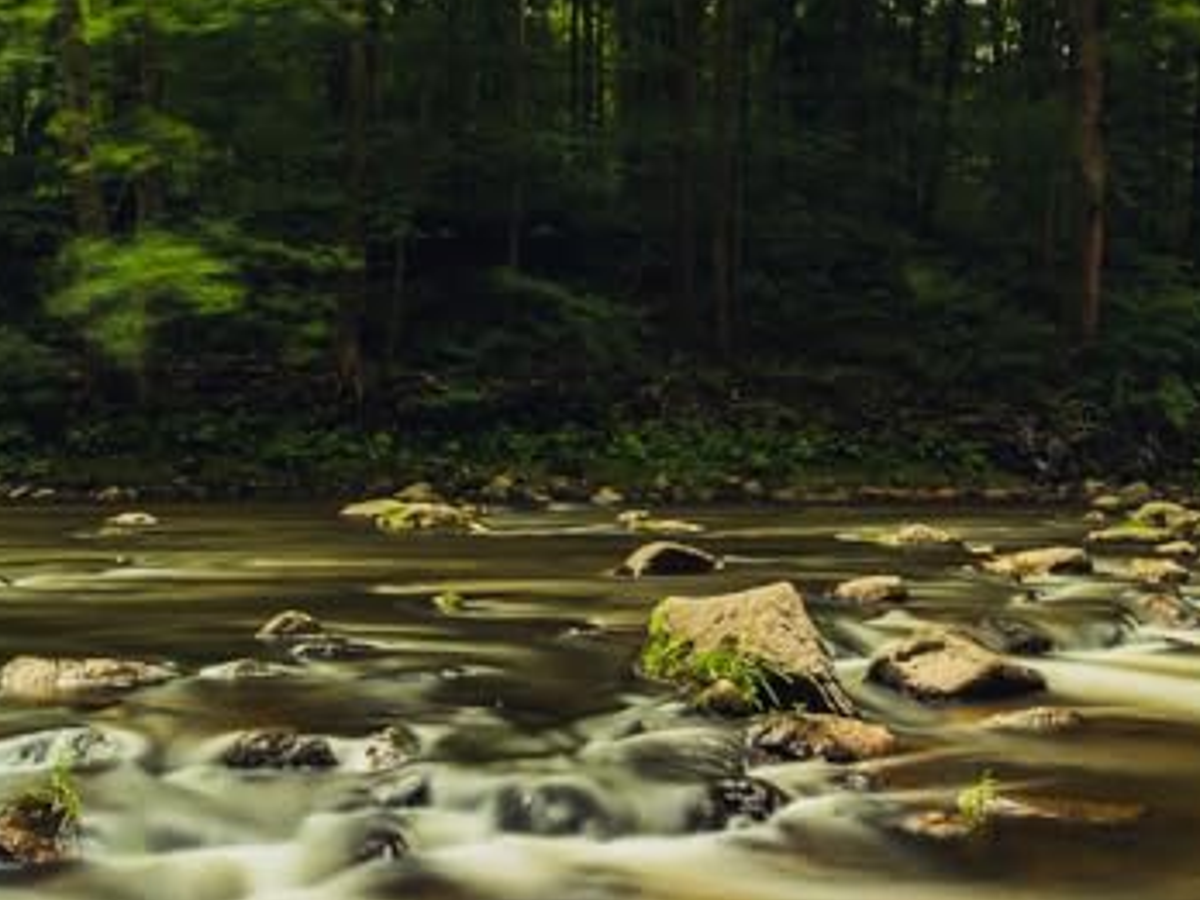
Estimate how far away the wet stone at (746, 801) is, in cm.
513.3
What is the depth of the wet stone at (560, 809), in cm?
507.0
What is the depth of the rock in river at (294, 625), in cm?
811.7
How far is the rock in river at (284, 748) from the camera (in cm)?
535.9
